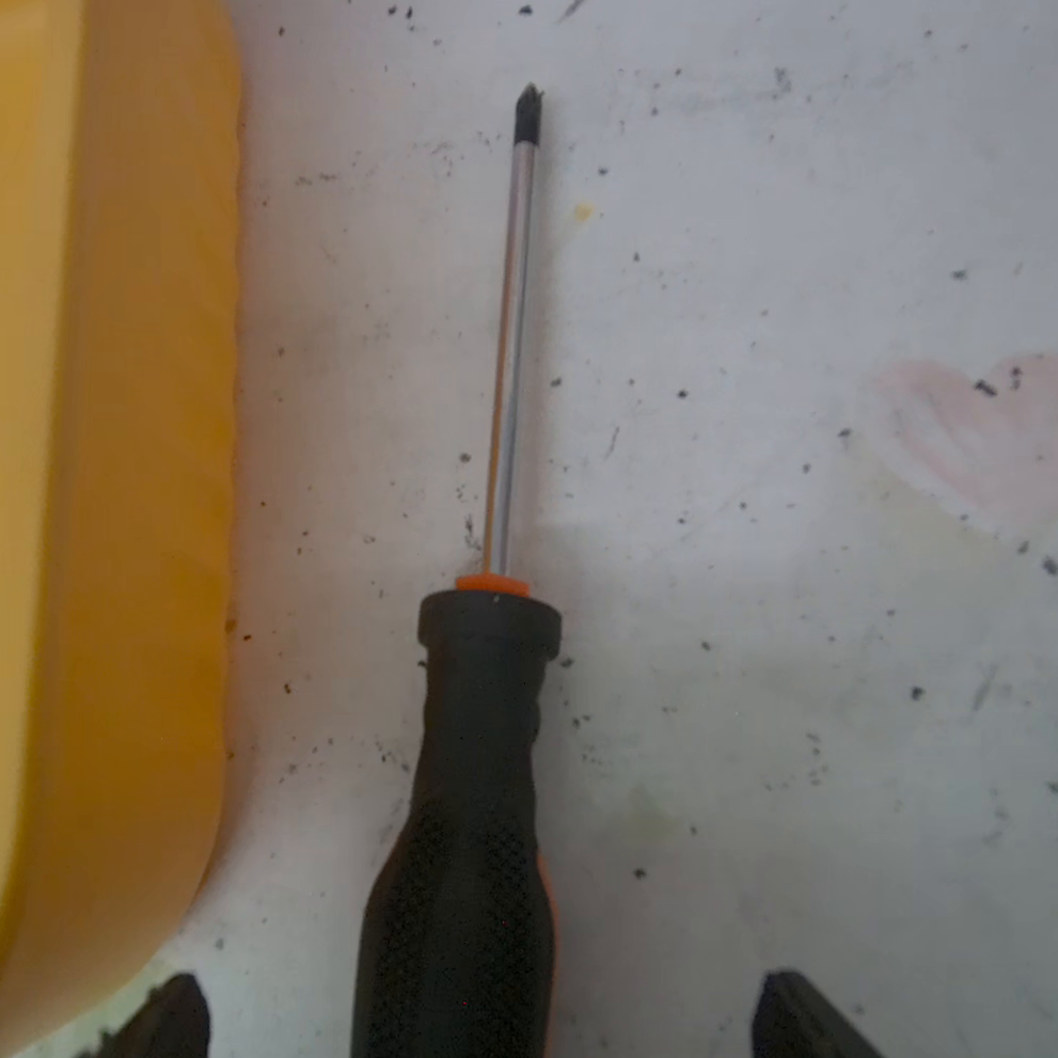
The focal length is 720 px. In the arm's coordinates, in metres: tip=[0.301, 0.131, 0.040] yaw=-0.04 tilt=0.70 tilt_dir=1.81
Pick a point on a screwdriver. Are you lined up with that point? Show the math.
Screwdriver: at (456, 929)
Spot straight below the gripper: (483, 996)
Offset right in the picture ≈ -0.003 m
Offset up in the picture ≈ 0.008 m
Picture right, in the arm's axes = (cos(yaw), sin(yaw)) = (cos(-0.04), sin(-0.04)) = (0.999, -0.040)
Picture up, in the arm's axes = (-sin(yaw), cos(yaw)) = (0.040, 0.999)
Move = offset right × picture right + offset up × picture up = -0.003 × (0.999, -0.040) + 0.008 × (0.040, 0.999) = (-0.003, 0.008) m
Target = tip + move = (0.301, 0.131) + (-0.003, 0.008) = (0.298, 0.139) m
Distance to move = √((-0.003)² + 0.008²) = 0.009 m
Lined up (within 0.02 m)? 0.009 < 0.02, so yes
